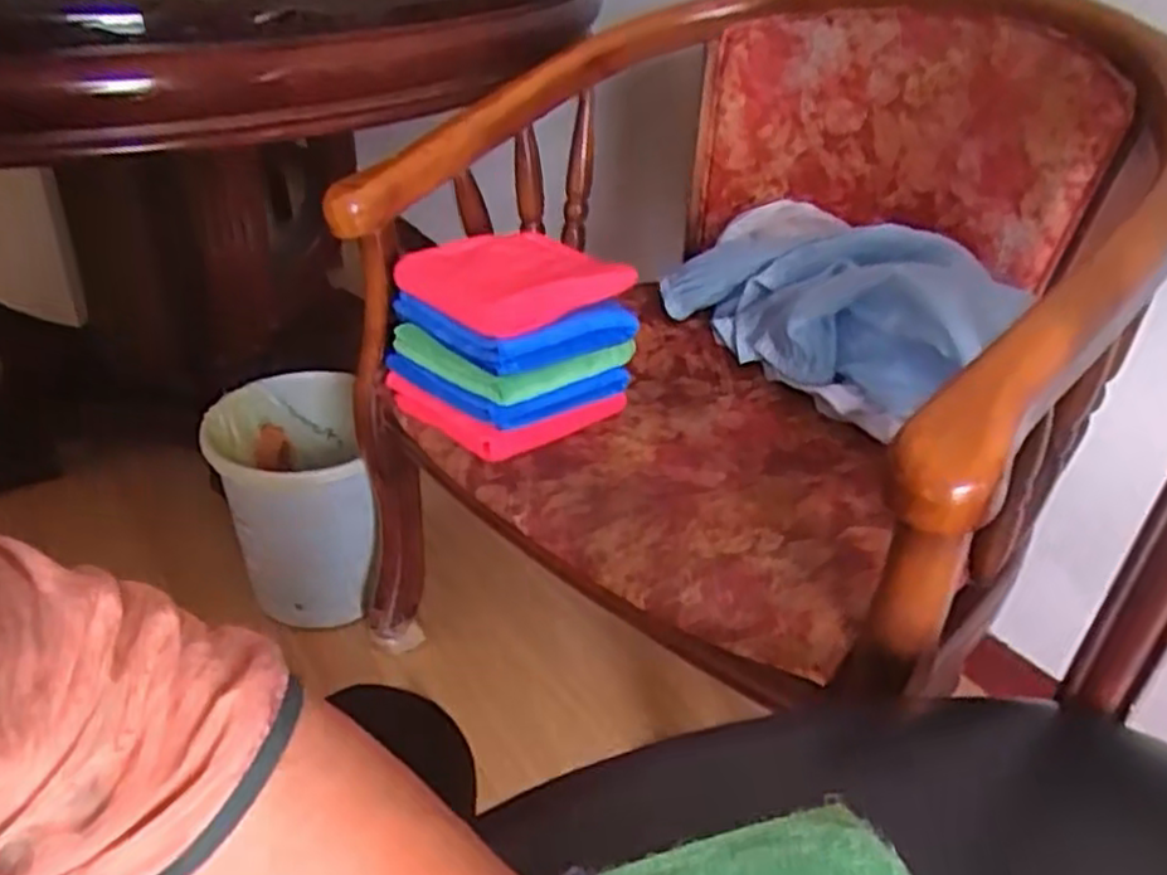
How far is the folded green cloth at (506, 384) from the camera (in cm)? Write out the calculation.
Edge pixels: (392, 342), (631, 359)
Real size ≈ 22.6 cm
Size in pixels = √((631 − 392)² + (359 − 342)²) = 240 px
Focal length ≈ 910 px
Depth = focal length × real size / size in pixels = 910 × 22.6 / 240 = 85.7 cm
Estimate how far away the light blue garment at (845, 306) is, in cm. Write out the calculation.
Edge pixels: (662, 281), (1031, 301)
Real size ≈ 36.4 cm
Size in pixels = √((1031 − 662)² + (301 − 281)²) = 370 px
Depth = focal length × real size / size in pixels = 910 × 36.4 / 370 = 89.5 cm
